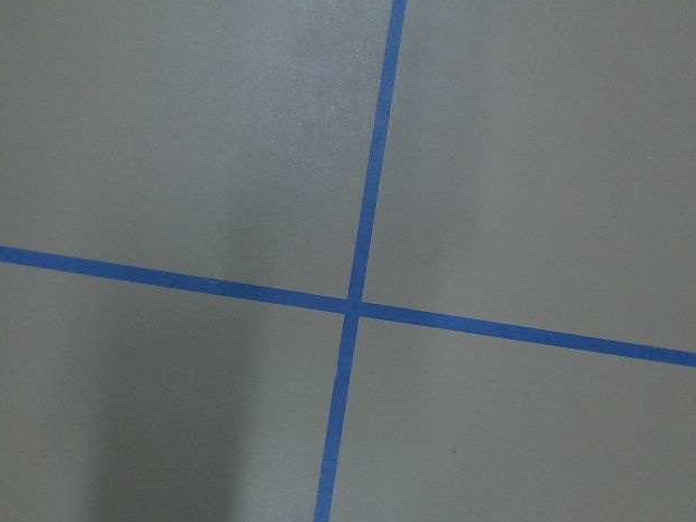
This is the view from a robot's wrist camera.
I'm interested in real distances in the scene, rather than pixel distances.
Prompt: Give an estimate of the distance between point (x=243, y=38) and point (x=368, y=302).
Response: 20.5 centimeters

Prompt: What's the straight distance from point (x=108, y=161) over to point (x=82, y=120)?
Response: 3.3 centimeters

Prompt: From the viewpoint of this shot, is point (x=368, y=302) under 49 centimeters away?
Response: yes

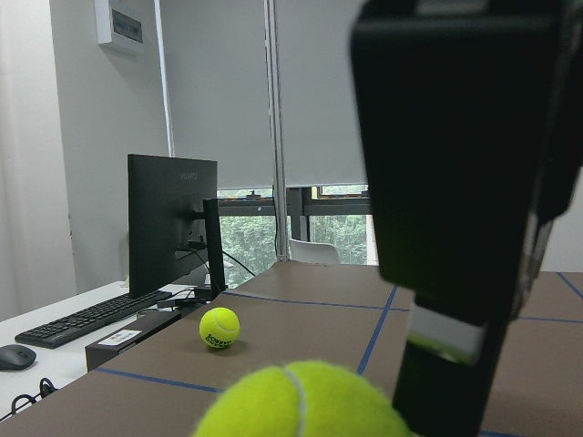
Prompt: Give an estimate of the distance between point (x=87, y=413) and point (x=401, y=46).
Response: 61.1 centimeters

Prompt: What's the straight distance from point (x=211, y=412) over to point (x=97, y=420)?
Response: 50.6 centimeters

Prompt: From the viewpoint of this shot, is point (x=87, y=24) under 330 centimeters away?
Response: yes

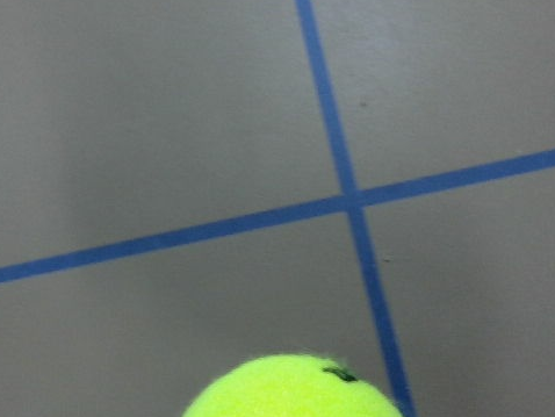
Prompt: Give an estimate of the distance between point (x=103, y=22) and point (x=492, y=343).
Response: 33.2 centimeters

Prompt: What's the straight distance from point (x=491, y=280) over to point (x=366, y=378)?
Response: 9.2 centimeters

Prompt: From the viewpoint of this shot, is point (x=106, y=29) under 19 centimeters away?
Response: no

